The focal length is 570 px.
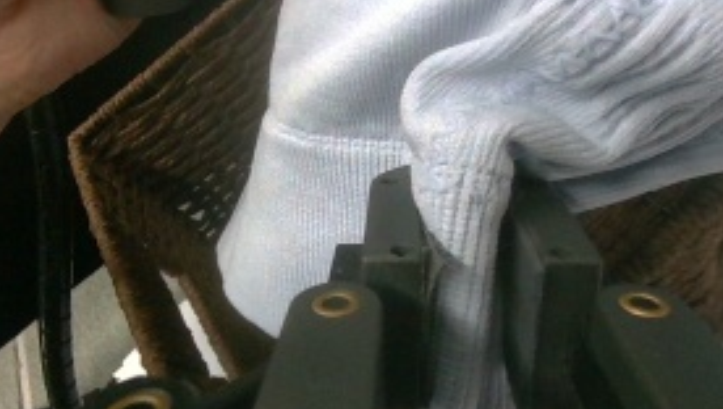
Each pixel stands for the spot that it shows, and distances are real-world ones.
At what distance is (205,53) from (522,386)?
276 mm

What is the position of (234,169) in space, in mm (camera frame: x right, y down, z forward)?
(-78, -22, 359)

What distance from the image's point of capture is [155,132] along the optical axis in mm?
320

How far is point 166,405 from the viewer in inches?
2.43

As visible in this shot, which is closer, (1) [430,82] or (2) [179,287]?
(1) [430,82]

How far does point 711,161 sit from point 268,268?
9.7cm

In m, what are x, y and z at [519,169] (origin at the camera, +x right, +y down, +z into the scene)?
(0.027, -0.006, 0.097)

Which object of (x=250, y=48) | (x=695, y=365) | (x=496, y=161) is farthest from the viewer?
(x=250, y=48)

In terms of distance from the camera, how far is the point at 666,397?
0.179ft

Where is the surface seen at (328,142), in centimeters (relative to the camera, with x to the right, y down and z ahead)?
(-0.7, -1.3, 12.2)

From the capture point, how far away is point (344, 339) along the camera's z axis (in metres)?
0.066

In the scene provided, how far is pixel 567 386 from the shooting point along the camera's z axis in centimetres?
7.9

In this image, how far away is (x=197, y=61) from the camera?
12.26 inches

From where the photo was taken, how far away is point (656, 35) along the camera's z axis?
3.24 inches

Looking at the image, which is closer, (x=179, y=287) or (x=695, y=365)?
(x=695, y=365)

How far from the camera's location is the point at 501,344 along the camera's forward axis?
3.58 inches

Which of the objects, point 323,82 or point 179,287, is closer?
point 323,82

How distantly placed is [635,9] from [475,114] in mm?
29

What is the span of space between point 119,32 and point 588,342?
14.8cm

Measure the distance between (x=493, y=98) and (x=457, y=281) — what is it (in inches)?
1.21

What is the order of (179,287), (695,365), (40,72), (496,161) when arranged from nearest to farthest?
(695,365) < (496,161) < (40,72) < (179,287)

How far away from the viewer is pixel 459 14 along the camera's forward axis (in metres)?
0.096
